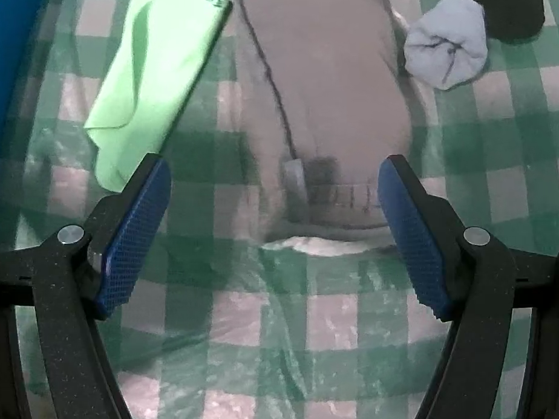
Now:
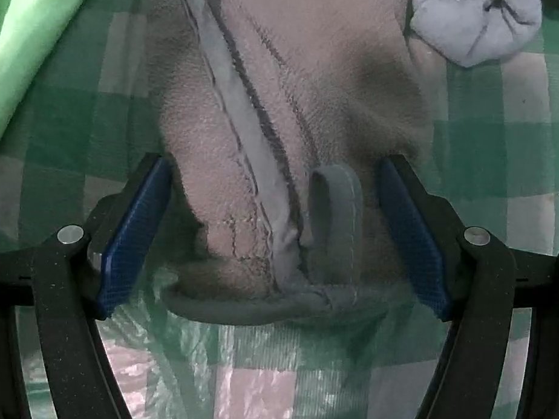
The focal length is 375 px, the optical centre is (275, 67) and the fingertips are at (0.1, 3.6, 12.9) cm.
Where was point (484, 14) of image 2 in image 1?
[450, 55]
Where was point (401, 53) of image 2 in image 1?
[394, 90]
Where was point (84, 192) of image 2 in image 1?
[214, 195]
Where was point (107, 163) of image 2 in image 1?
[228, 175]
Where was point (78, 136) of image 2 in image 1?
[206, 160]
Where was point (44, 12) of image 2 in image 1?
[169, 84]
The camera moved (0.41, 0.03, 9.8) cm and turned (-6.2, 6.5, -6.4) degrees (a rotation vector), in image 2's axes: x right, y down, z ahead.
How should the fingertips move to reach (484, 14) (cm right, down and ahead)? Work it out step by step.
Match in image 1: (450, 55)
Lens distortion: significant, but it mostly cancels in the depth
Corrected for the turn = (450, 55) rotated by (6.2, -6.5, 6.4) degrees = (404, 32)
Shift in x = 404 - 484 = -80 px
Pixels from centre = 404 - 275 = 129 px
Depth = (focal length * move right - pixels from centre * move ahead) / shift = (375 * 0.41 - 129 * 9.8) / (-80) = (153.75 - 1264.2) / (-80) = -1110.45 / (-80) = 13.9 cm
Right of the camera: about 8.8 cm
Down from the camera: about -2.2 cm
Offset = (right, down, depth) - fingertips = (8.8, -2.2, 13.9) - (0.1, 3.6, 12.9) = (8.7, -5.8, 1.0) cm
If I closed now, would that point be between the fingertips? no
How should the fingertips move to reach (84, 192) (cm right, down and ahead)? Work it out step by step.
Match in image 1: (214, 195)
Lens distortion: too large to triangulate
Estimated depth: about 12.9 cm
Right of the camera: about -7.6 cm
Down from the camera: about 5.0 cm
Offset = (right, down, depth) - fingertips = (-7.6, 5.0, 12.9) - (0.1, 3.6, 12.9) = (-7.7, 1.4, 0.0) cm
If I closed now, would that point be between the fingertips? no
